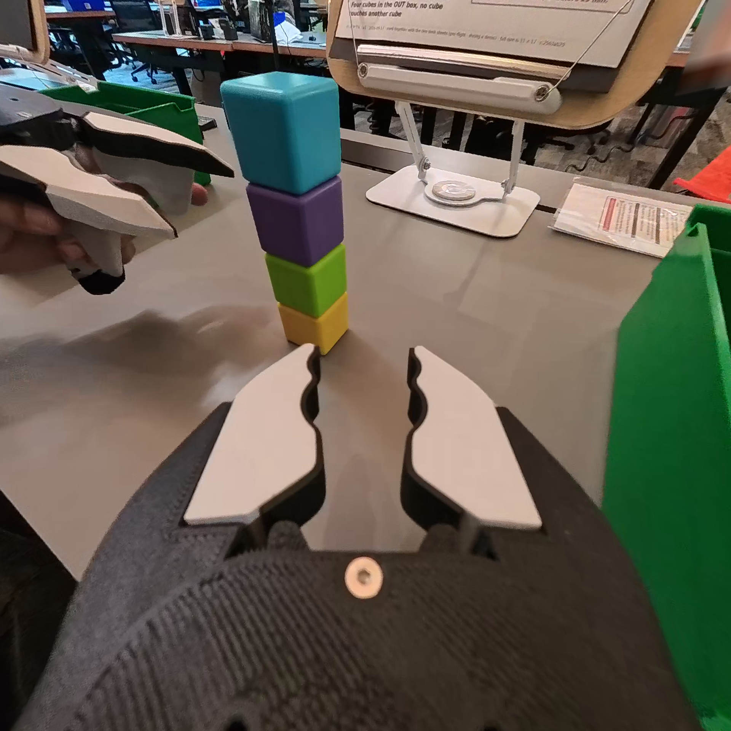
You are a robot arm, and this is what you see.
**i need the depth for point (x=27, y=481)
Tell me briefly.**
Along the camera's viewing axis, point (x=27, y=481) is 0.191 metres out.

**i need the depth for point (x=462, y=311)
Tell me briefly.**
Along the camera's viewing axis, point (x=462, y=311) is 0.298 metres out.

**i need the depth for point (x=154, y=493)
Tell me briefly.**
Along the camera's viewing axis, point (x=154, y=493) is 0.067 metres out.

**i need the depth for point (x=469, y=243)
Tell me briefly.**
Along the camera's viewing axis, point (x=469, y=243) is 0.379 metres out.

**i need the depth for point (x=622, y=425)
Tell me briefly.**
Along the camera's viewing axis, point (x=622, y=425) is 0.198 metres out.

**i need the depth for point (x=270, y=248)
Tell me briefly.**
Along the camera's viewing axis, point (x=270, y=248) is 0.198 metres out.

